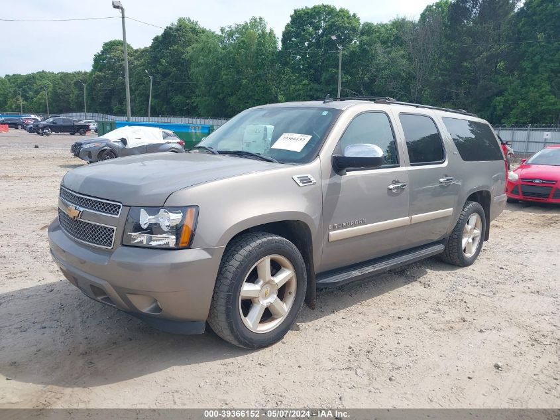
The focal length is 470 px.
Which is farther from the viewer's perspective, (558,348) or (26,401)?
(558,348)

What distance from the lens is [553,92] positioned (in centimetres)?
4441

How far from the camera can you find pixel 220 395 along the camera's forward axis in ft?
9.53

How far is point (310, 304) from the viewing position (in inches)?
153

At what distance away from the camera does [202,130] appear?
20625 mm

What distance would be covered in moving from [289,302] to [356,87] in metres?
56.9

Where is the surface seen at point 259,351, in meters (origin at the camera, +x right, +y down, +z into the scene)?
(-0.15, 1.06, 3.50)

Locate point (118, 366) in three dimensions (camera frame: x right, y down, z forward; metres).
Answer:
(-1.11, 1.08, 3.23)

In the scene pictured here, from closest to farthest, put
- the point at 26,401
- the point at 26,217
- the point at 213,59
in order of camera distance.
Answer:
1. the point at 26,401
2. the point at 26,217
3. the point at 213,59

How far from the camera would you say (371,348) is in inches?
142

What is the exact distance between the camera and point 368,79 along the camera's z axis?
183 feet

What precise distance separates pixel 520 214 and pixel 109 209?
916 cm

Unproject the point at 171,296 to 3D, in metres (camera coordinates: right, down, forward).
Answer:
(-0.69, 0.55, 2.97)

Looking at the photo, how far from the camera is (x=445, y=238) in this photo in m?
5.51

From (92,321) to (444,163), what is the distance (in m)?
3.81

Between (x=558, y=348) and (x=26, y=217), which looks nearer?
(x=558, y=348)

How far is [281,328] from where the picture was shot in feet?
11.7

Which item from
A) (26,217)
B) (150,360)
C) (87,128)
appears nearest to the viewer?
(150,360)

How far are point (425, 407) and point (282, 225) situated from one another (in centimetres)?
164

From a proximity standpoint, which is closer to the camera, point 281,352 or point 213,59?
point 281,352

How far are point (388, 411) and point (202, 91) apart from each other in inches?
2937

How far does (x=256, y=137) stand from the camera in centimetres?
431

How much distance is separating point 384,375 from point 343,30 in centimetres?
6308
